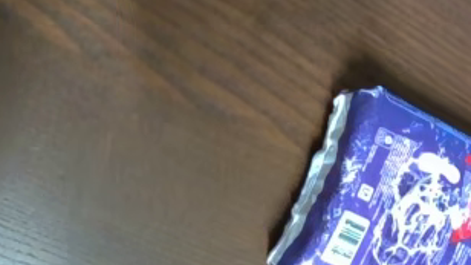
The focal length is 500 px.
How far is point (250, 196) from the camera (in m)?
0.337
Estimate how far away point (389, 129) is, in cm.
29.3
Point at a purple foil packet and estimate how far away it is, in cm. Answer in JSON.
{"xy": [409, 186], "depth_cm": 30.0}
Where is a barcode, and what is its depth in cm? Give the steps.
Location: (344, 242)
Endpoints: (333, 264), (358, 215)
Size in pixels = √((358 - 333)² + (264 - 215)²) = 55 px
True size ≈ 3.3 cm
Depth = focal length · true size / size in pixels = 500 · 3.3 / 55 = 30.0 cm
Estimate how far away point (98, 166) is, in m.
0.311
